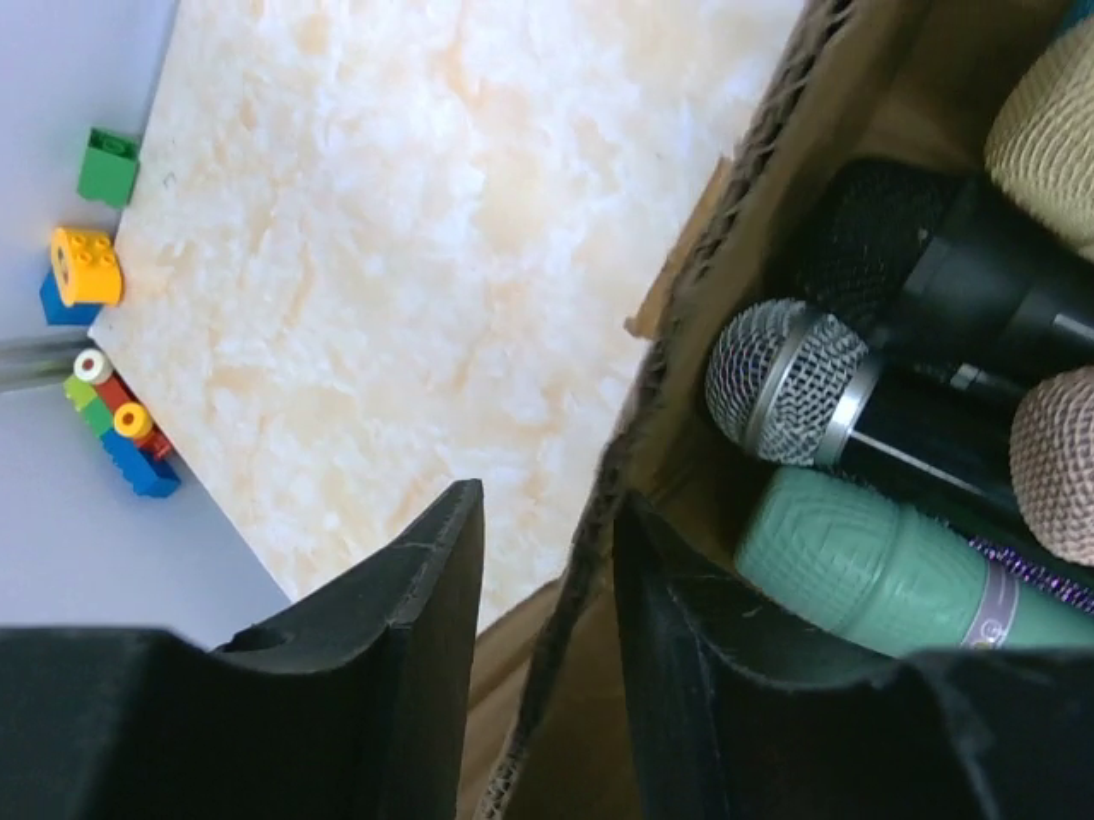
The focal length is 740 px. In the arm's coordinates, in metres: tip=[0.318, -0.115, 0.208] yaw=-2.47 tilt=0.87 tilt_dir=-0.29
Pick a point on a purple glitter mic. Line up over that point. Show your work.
Purple glitter mic: pixel (1060, 588)
Where the gripper would land: (716, 425)
Error right in the picture ≈ 0.092 m
Error up in the picture ≈ -0.035 m
Picture right, in the arm's axes = (cos(yaw), sin(yaw)) = (cos(-2.47), sin(-2.47)) = (-0.783, -0.622)
Picture up, in the arm's axes = (-sin(yaw), cos(yaw)) = (0.622, -0.783)
Move = error right × picture right + error up × picture up = 0.092 × (-0.783, -0.622) + (-0.035) × (0.622, -0.783) = (-0.094, -0.030) m
Goal = tip + move = (0.318, -0.115) + (-0.094, -0.030) = (0.224, -0.145) m
Distance to move = √((-0.094)² + (-0.030)²) = 0.099 m
Lined up to begin with (within 0.02 m)? 0.099 ≥ 0.02, so no
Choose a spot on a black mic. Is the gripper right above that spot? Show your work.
Black mic: pixel (920, 255)
Where the gripper would land: (716, 425)
Error right in the picture ≈ 0.053 m
Error up in the picture ≈ 0.051 m
Picture right, in the arm's axes = (cos(yaw), sin(yaw)) = (cos(-2.47), sin(-2.47)) = (-0.783, -0.622)
Picture up, in the arm's axes = (-sin(yaw), cos(yaw)) = (0.622, -0.783)
Move = error right × picture right + error up × picture up = 0.053 × (-0.783, -0.622) + 0.051 × (0.622, -0.783) = (-0.010, -0.073) m
Goal = tip + move = (0.318, -0.115) + (-0.010, -0.073) = (0.308, -0.188) m
Distance to move = √((-0.010)² + (-0.073)²) = 0.074 m
Lined up (within 0.02 m)? 0.074 ≥ 0.02, so no
